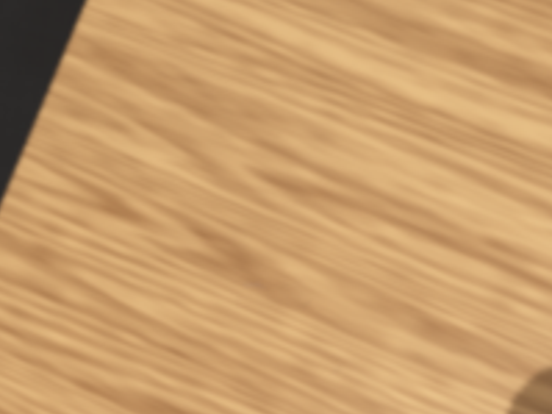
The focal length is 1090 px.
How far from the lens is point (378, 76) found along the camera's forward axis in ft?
1.10

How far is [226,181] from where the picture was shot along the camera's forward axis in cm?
34.5

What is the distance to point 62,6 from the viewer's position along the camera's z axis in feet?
4.53

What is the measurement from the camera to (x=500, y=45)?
0.33m
